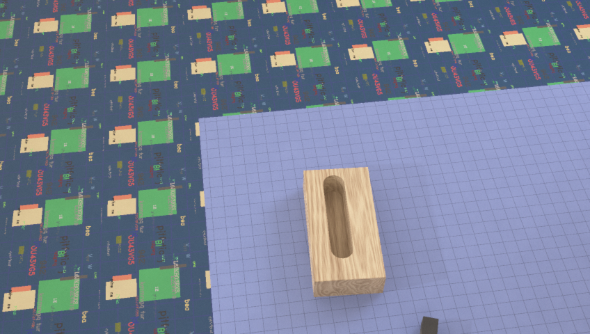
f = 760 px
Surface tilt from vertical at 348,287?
about 0 deg

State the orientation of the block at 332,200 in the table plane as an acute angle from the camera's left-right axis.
about 86 deg

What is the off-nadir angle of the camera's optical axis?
about 37 deg

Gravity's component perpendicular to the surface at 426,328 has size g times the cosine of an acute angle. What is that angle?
about 0 deg

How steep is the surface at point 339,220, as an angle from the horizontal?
about 0 deg

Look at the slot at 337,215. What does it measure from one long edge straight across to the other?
about 1.1 inches

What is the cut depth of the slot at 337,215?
about 1.5 inches

